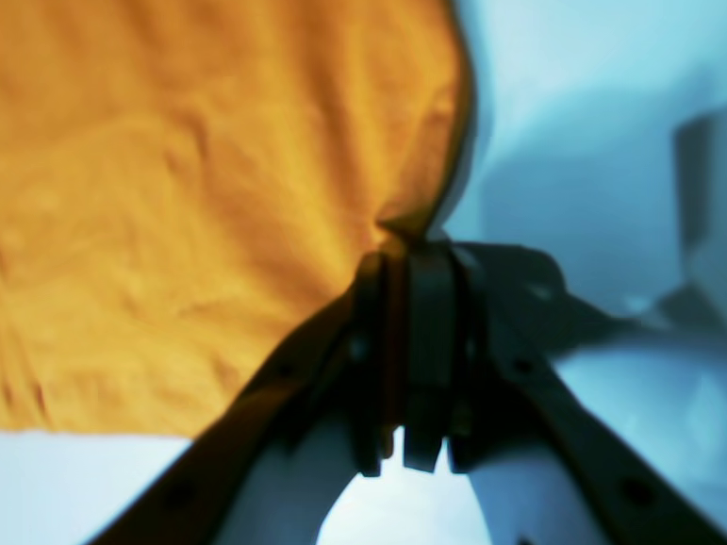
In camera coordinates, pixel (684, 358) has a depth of 4 in.
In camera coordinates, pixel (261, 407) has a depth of 3 in.
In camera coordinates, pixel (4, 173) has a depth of 8 in.
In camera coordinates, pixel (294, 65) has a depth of 5 in.
